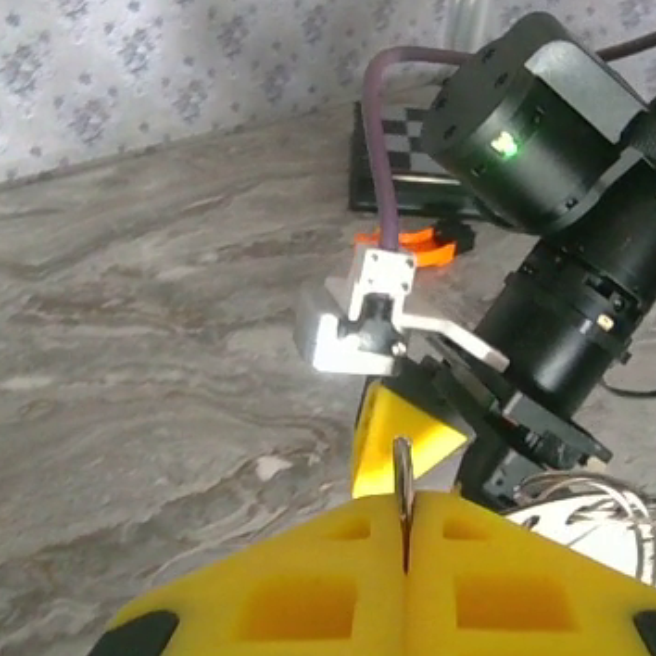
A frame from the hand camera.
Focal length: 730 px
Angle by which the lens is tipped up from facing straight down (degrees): 50
